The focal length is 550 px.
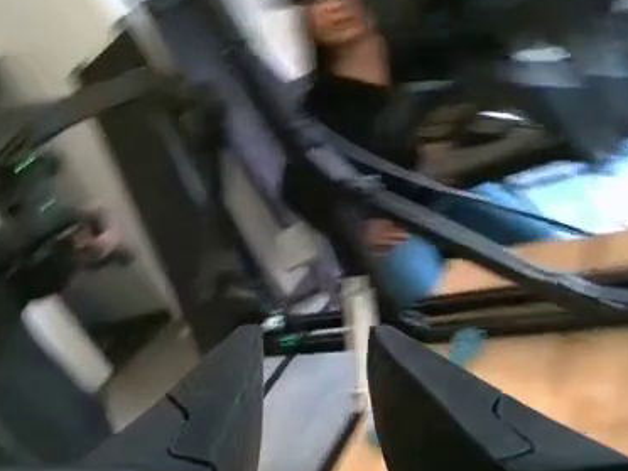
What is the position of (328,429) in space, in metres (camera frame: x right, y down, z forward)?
(0.048, 0.704, 1.970)

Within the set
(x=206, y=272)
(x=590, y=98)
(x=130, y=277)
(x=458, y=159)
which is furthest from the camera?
(x=130, y=277)

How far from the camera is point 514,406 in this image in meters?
0.07

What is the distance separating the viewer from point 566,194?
825 millimetres

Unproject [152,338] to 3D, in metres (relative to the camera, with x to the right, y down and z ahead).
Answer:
(-1.135, 0.722, 3.736)

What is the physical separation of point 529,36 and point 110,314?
416.3 centimetres

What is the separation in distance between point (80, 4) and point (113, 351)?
2.31 m

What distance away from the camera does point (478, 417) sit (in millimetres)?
69

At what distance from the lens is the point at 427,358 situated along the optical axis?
8.9 centimetres

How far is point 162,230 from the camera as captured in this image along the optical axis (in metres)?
2.96

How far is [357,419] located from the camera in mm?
595

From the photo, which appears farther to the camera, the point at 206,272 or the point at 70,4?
the point at 70,4

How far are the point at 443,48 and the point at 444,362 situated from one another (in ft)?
0.78

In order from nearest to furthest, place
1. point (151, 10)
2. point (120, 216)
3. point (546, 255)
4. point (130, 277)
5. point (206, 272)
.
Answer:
point (546, 255) → point (206, 272) → point (151, 10) → point (120, 216) → point (130, 277)

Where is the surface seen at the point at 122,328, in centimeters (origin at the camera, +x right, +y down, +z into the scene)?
(-147.4, 71.2, 406.8)

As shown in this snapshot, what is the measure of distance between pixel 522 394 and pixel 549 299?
0.317ft

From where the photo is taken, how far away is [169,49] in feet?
8.30

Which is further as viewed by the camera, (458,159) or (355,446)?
(458,159)

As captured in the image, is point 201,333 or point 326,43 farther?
point 201,333

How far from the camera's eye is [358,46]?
1288mm

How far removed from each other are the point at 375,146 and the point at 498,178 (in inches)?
18.19

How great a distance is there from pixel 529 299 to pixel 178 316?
11.529 feet

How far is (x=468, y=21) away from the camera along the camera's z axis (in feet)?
0.91
